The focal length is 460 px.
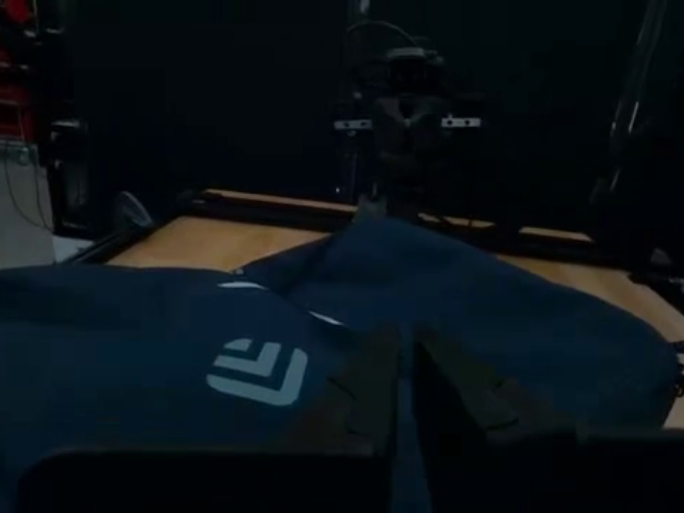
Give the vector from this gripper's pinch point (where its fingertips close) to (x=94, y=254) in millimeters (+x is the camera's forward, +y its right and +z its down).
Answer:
(469, -320, -23)

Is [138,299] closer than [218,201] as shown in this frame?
Yes

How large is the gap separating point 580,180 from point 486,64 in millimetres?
361

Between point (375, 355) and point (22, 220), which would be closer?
point (375, 355)

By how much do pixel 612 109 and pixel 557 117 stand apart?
12.3cm

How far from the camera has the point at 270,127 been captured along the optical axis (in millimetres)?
1202

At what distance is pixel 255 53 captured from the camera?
45.82 inches

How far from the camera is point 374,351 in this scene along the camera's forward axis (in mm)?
85

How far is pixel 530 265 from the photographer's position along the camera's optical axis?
70.5 centimetres

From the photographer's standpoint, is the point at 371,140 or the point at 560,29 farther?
the point at 560,29

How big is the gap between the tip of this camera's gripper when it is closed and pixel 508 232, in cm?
73.9

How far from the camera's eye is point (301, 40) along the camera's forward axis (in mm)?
1132

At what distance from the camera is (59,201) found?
7.788 ft

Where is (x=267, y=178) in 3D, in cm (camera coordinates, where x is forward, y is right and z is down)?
(124.0, -19.9, -20.7)

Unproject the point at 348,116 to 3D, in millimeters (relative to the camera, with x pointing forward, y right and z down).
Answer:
(593, 9, -180)

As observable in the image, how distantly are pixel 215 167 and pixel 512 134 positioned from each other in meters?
0.78

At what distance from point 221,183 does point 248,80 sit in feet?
0.93

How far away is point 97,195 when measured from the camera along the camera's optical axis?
1.43 m

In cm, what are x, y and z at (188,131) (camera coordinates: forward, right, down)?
(127.0, -41.8, -34.1)

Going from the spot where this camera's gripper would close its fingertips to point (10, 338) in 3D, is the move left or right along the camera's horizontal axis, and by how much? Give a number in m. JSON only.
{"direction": "left", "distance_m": 0.157}

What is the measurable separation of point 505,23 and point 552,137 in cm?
28.9

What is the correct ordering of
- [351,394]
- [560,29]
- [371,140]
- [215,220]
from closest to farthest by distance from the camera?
1. [351,394]
2. [371,140]
3. [215,220]
4. [560,29]

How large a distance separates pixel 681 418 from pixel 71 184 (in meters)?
2.59

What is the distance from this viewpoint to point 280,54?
1.15m

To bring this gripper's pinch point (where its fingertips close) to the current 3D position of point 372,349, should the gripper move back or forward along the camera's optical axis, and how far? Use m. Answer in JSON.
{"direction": "back", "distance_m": 0.023}

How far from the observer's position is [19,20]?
2.03 metres

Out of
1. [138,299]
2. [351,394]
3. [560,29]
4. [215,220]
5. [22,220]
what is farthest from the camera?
[22,220]
